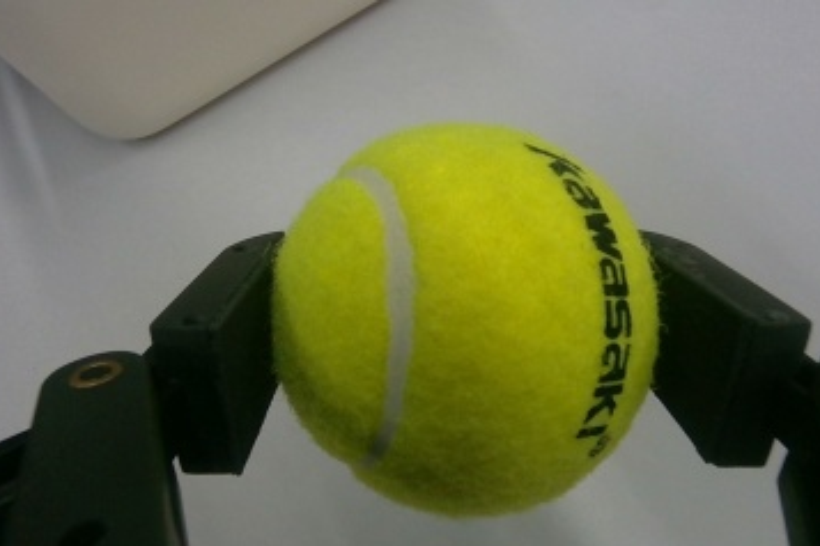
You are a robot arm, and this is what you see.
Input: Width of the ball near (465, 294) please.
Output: 6.3 centimeters
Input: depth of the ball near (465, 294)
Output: 6.7 centimeters
